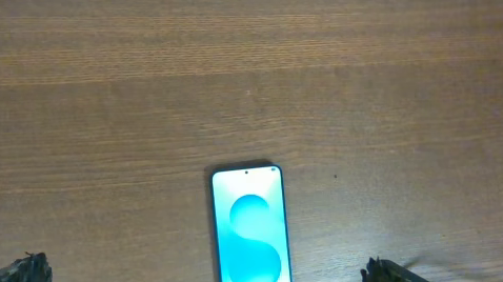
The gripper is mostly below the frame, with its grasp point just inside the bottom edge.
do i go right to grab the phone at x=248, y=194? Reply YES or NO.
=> YES.
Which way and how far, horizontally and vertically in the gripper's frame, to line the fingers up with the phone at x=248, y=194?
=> Right by 0.037 meters, down by 0.119 meters.
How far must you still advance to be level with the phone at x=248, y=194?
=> 0.228 meters.
